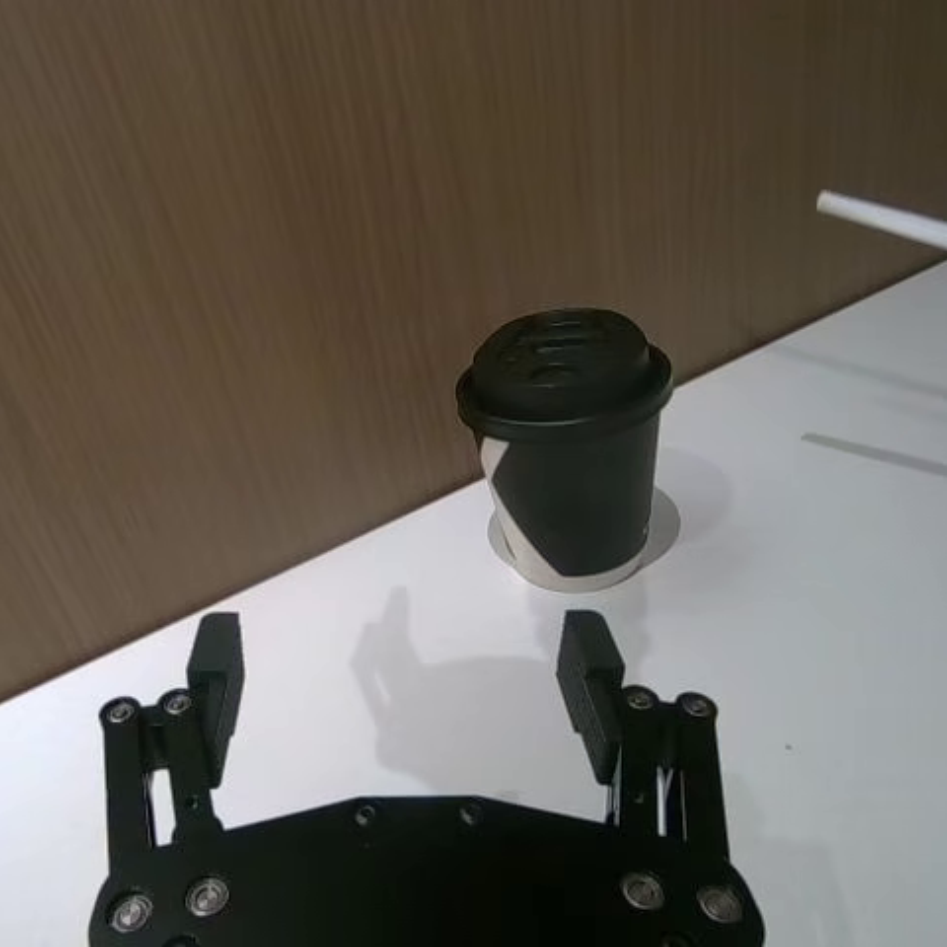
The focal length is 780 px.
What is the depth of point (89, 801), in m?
0.310
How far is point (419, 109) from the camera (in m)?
0.359
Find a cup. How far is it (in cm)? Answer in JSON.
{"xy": [565, 389], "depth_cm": 29.5}
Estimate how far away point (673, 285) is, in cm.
47.0
